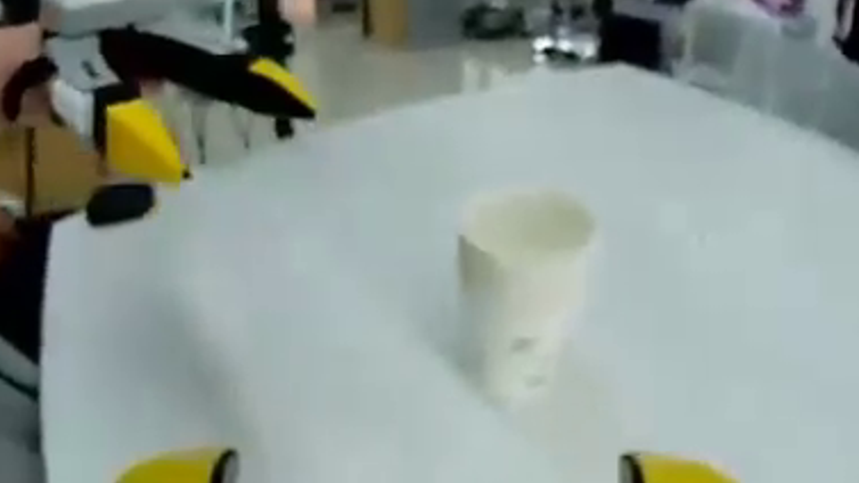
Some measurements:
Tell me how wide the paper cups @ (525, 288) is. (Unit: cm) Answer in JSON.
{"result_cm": 6.6}

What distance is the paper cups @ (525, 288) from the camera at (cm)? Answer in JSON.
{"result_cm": 22.9}

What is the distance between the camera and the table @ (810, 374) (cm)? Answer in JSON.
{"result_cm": 26.2}

